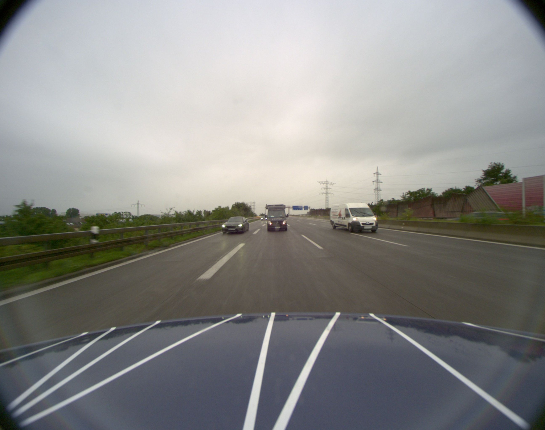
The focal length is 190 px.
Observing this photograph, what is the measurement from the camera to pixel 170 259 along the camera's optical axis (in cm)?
761

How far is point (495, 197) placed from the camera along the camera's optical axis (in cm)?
2774

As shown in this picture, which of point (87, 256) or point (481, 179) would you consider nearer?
point (87, 256)

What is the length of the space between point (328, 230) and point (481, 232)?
10.2m

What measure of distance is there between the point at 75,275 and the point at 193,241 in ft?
25.4

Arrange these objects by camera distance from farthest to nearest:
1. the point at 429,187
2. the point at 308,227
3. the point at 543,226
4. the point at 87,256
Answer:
1. the point at 429,187
2. the point at 308,227
3. the point at 543,226
4. the point at 87,256

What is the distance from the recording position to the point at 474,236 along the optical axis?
399 inches

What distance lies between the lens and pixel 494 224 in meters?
9.50

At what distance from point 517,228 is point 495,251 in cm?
241

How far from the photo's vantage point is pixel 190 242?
12.6 metres

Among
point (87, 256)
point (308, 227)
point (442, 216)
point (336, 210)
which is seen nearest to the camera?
point (87, 256)

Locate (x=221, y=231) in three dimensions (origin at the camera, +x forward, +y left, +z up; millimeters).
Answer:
(19937, 5470, -1517)

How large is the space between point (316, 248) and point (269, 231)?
10.0 metres

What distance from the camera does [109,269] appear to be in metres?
6.43

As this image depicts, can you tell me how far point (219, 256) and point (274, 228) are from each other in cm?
1032

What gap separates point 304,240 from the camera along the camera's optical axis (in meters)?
11.8

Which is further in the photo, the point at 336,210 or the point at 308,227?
the point at 308,227

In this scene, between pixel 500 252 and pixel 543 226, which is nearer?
pixel 500 252

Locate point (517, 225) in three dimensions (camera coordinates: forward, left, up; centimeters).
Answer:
(984, -1256, -43)

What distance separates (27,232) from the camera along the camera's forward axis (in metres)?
11.3

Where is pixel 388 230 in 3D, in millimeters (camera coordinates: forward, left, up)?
(17256, -10390, -1153)

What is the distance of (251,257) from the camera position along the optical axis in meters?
7.74

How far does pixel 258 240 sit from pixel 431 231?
11.7 metres
